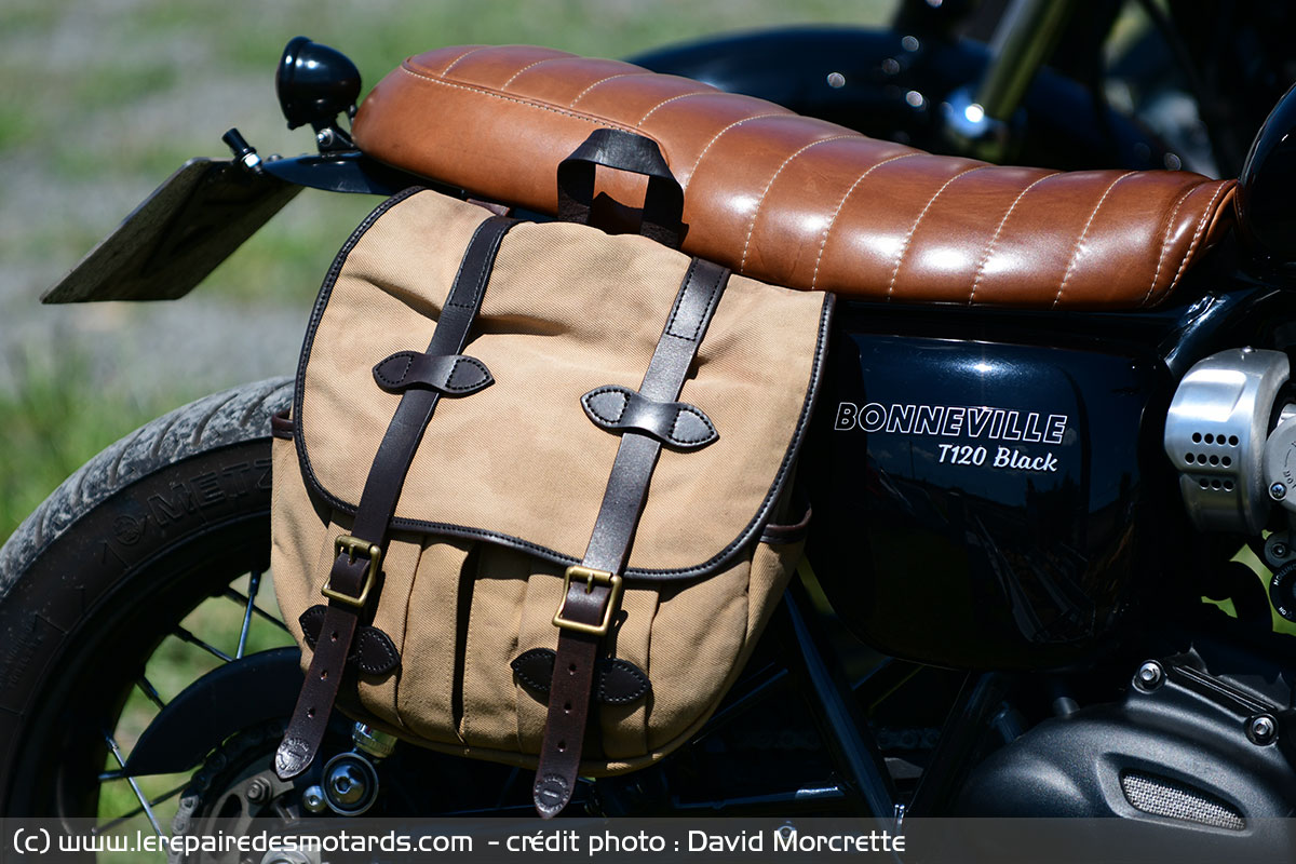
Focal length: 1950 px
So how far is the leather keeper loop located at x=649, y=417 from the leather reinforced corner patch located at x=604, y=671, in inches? 6.3 inches
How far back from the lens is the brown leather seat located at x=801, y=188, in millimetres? 1272 millimetres
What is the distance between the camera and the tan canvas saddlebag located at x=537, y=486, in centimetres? 121.3 centimetres
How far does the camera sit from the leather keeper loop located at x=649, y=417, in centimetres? 121.0 centimetres
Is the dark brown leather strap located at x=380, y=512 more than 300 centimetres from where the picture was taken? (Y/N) N
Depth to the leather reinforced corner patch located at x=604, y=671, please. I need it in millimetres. 1203 millimetres
